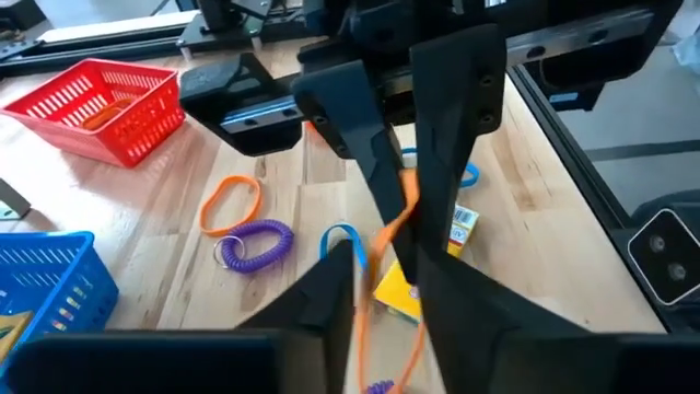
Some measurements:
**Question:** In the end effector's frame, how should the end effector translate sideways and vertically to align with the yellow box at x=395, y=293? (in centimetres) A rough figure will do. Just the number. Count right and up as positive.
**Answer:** (2, -8)

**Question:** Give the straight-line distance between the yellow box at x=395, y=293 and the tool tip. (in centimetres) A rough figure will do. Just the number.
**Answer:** 12

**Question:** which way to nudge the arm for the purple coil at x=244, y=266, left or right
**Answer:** left

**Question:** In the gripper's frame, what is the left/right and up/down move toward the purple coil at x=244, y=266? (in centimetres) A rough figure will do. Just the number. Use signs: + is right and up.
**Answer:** (-9, -8)

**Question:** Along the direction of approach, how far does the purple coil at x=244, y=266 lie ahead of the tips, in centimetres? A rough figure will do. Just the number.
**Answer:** 13

